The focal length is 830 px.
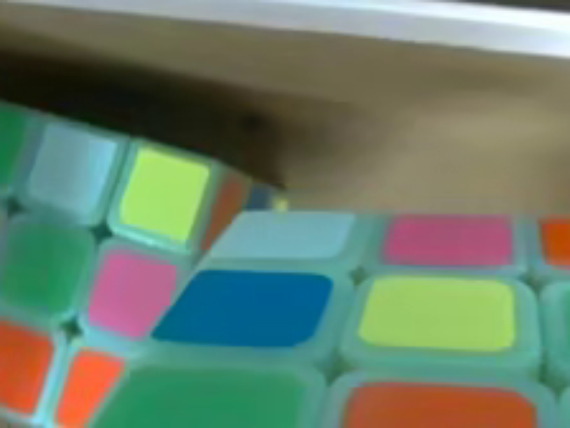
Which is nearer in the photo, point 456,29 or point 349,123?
point 456,29

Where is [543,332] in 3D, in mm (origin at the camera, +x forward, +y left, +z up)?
(82, -26, -12)

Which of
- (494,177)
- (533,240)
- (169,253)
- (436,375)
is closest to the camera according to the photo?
(436,375)

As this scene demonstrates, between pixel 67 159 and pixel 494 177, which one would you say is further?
pixel 494 177

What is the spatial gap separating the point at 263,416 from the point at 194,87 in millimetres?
143

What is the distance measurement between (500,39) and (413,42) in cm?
1.2

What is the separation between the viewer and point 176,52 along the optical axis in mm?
154

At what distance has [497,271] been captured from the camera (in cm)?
9.4

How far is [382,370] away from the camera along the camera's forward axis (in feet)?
0.26

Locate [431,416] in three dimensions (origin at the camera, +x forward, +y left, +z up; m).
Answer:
(0.071, -0.013, -0.017)

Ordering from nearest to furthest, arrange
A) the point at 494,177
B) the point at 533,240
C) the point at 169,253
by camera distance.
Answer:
the point at 533,240 < the point at 169,253 < the point at 494,177

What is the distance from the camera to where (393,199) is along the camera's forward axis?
0.681 feet

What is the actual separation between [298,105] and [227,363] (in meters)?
0.13

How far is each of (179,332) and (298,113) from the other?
129 mm

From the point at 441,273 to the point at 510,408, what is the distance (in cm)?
2.6

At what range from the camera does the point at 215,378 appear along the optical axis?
0.08 m

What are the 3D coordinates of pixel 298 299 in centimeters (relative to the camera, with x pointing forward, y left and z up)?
(9.1, -0.2, -0.9)

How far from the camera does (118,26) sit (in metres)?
0.14

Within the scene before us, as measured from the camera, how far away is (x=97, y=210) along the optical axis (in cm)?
16.5

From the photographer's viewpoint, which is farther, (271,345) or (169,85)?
(169,85)

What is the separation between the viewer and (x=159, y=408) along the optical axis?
0.07 metres

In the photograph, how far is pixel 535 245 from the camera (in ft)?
0.33

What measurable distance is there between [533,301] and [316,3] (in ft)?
0.17
